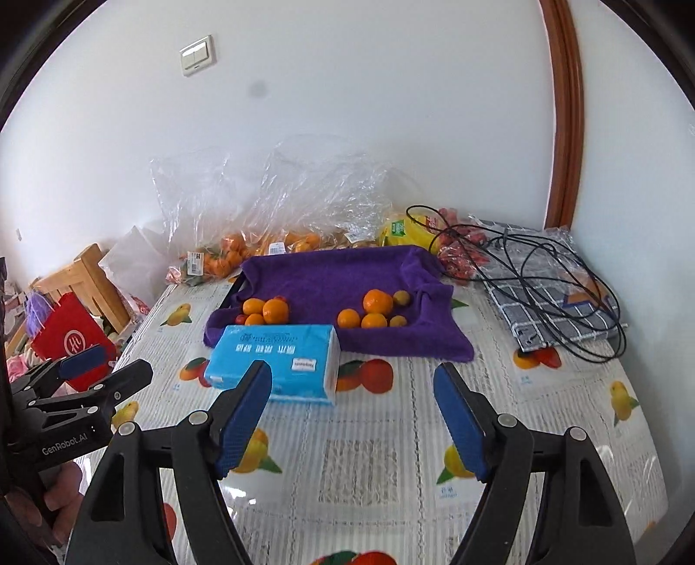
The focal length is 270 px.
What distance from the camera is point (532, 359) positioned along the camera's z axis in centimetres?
29.4

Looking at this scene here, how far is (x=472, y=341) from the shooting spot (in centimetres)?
34.0

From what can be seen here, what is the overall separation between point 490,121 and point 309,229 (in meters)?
0.46

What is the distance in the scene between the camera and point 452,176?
20.47 inches

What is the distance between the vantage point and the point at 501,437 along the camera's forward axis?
6.5 centimetres

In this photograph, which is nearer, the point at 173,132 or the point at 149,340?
the point at 149,340

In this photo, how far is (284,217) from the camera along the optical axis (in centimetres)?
50.7

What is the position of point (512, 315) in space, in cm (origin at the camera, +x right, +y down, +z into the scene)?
(23.3, 3.0, 34.0)

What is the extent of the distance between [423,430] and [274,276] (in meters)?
0.39

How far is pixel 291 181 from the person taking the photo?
46.2 centimetres

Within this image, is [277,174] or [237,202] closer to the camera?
[277,174]

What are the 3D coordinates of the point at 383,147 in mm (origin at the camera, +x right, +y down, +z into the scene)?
(66, -303, 494)

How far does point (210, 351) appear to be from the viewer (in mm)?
383

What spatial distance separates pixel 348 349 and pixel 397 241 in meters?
0.24

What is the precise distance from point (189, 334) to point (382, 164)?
1.624 ft

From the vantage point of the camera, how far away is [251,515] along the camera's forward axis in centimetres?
19.3

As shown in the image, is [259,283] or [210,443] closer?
[210,443]
